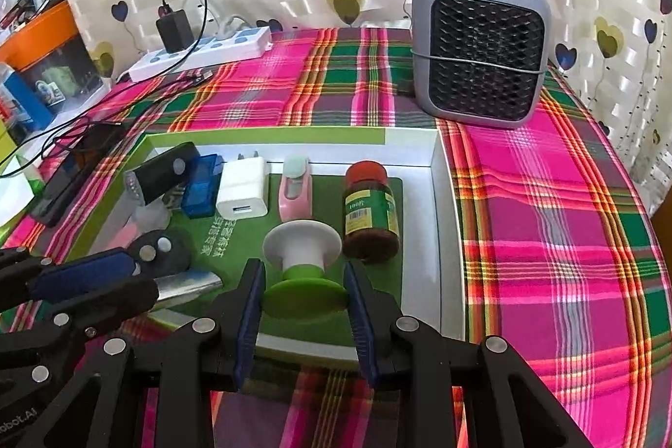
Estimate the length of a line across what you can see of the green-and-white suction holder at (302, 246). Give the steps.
Physical size ≈ 4.0 cm
Opposite edges: (304, 220), (304, 320)
Size in the image = 320 - 220 = 100 px
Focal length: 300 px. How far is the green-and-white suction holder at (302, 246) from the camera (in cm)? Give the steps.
Distance from the camera = focal length · physical size / size in the image = 300 · 4.0 / 100 = 12.0 cm
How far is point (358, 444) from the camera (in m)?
0.10
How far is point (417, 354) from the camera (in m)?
0.06
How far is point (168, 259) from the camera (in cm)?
17.2
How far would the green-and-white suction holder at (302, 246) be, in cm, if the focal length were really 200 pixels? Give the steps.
Distance from the camera = focal length · physical size / size in the image = 200 · 4.0 / 100 = 8.0 cm
